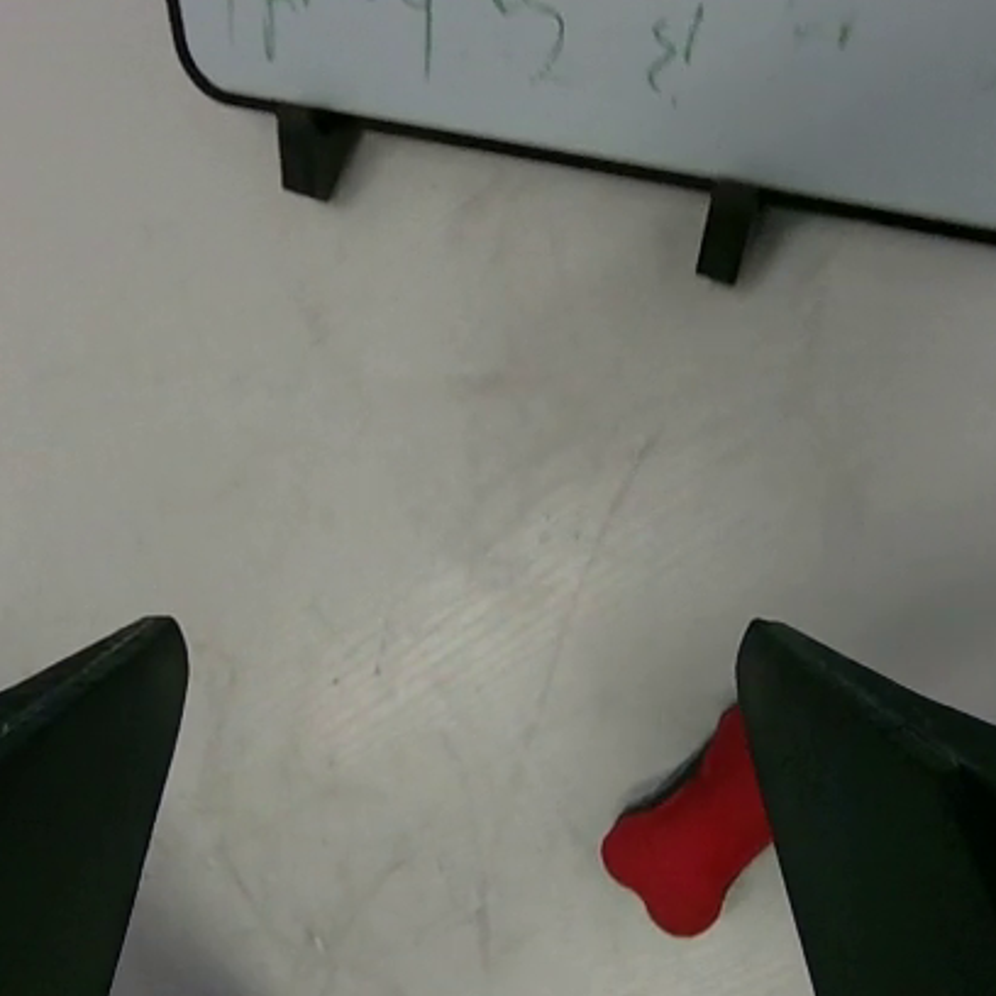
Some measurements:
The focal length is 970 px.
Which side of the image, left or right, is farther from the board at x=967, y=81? left
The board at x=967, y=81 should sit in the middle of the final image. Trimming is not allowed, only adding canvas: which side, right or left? right
